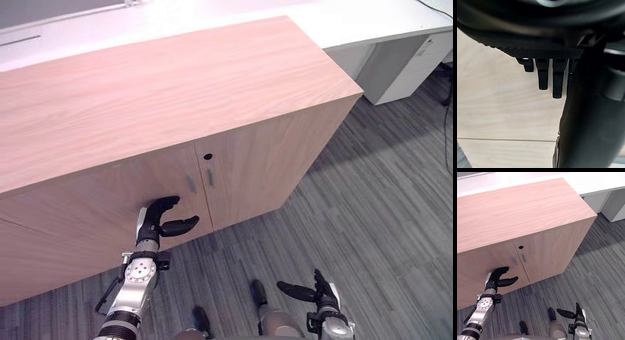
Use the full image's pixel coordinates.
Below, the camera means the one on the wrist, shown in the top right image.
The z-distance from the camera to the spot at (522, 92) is 0.222 m.
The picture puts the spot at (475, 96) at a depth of 0.296 m.
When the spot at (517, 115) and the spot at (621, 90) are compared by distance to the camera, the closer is the spot at (621, 90).
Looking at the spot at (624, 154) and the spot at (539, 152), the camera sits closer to the spot at (624, 154).
